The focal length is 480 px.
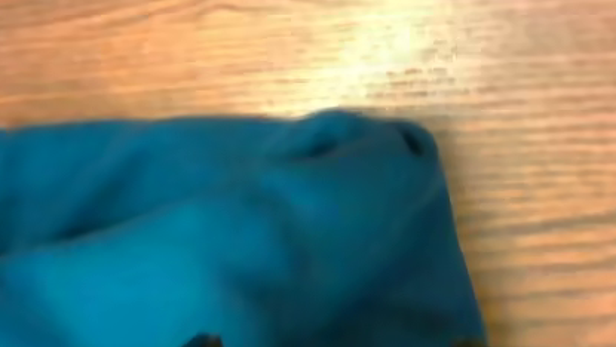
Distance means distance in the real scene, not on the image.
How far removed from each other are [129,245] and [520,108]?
140 mm

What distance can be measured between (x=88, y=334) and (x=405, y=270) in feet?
0.337

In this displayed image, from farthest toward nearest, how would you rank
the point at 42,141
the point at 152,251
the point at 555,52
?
the point at 42,141 > the point at 555,52 > the point at 152,251

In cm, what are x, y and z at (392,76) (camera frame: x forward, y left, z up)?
(17.8, -3.2, 3.6)

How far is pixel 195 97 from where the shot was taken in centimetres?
19.4

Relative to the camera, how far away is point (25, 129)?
0.641ft

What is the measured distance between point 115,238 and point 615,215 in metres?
0.172

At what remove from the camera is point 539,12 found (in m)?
0.166

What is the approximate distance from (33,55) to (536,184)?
0.680 feet

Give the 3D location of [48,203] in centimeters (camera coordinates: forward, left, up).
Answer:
(18.7, 9.8, -1.2)

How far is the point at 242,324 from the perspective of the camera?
0.140 metres

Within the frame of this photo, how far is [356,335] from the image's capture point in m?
0.150

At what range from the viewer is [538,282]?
175mm

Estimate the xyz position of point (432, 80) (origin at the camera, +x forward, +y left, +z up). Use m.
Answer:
(0.175, -0.046, 0.034)

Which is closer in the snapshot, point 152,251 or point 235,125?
point 152,251

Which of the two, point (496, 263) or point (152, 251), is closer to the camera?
point (152, 251)

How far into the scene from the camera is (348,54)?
0.181 m

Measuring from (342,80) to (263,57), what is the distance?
32 mm

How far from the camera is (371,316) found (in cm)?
15.2

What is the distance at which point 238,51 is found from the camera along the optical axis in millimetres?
189

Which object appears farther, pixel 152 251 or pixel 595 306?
pixel 595 306

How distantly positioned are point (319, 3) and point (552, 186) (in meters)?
0.109

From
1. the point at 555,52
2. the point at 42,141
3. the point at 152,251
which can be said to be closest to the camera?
the point at 152,251
